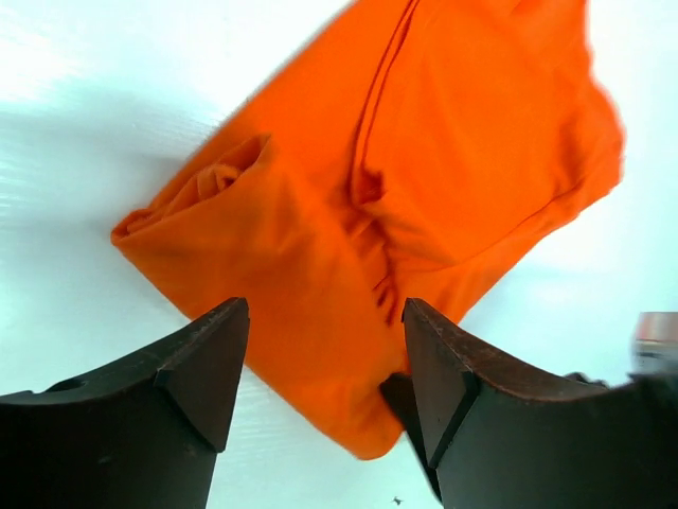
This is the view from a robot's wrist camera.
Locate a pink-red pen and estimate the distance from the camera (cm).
I don't see the pink-red pen anywhere in the frame.

